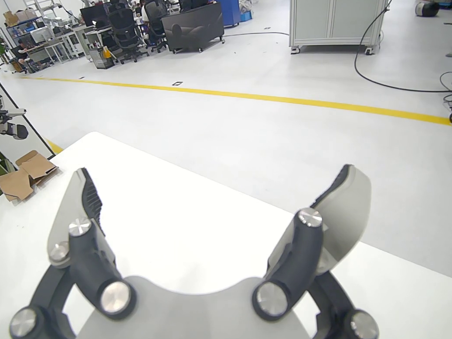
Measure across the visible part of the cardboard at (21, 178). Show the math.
Actual span ≈ 14.3 cm
Opposite edges: (4, 194), (45, 157)
Span in pixels = sqrt((45 - 4)^2 + (194 - 157)^2) = 55 px
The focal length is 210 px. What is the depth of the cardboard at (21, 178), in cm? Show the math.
Depth = focal length * actual span / span in pixels = 210 * 14.3 / 55 = 54.6 cm
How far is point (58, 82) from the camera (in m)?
3.274
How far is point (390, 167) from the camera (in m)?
1.123
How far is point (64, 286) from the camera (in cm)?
7.1
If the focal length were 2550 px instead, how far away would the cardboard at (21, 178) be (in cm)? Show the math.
Depth = focal length * actual span / span in pixels = 2550 * 14.3 / 55 = 663.0 cm
